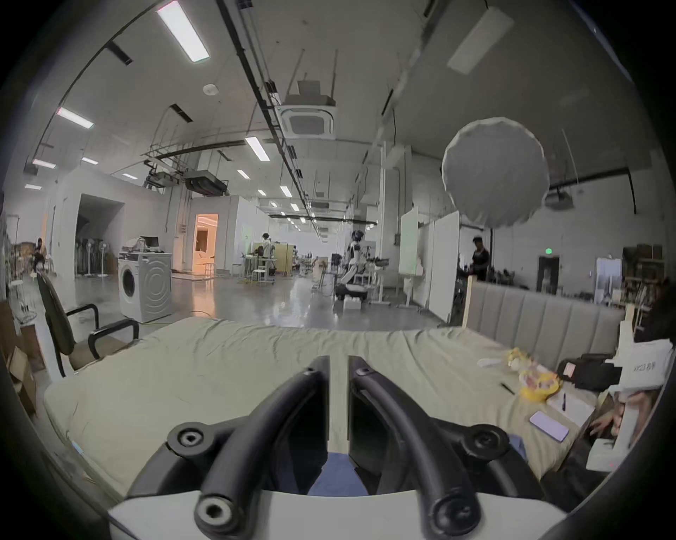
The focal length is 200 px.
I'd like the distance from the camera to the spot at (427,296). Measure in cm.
The camera is 370.1 cm from the spot at (427,296).
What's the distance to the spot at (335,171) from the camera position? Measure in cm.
It's roughly 779.3 cm from the lens.
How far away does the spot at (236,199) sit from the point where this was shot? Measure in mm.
Somewhere near 6448 mm.
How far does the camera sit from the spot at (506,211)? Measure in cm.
It's about 108.9 cm away.
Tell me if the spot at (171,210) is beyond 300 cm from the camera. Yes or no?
yes
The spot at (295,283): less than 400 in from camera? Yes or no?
yes
